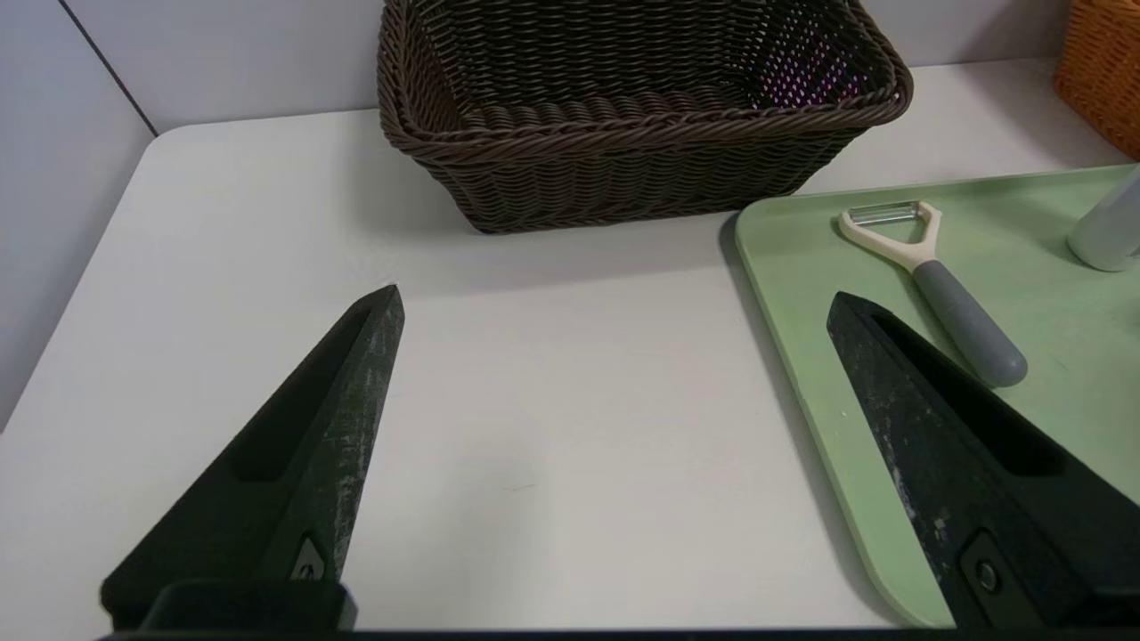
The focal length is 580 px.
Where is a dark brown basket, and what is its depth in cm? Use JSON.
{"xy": [532, 132], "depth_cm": 29.6}
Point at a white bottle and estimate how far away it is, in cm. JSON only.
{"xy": [1106, 232], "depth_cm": 34.4}
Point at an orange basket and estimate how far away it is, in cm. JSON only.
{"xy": [1098, 72], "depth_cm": 44.0}
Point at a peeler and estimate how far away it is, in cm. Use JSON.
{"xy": [991, 352], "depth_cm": 30.3}
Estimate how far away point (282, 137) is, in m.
0.46
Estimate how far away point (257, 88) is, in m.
0.45
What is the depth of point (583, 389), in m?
0.32
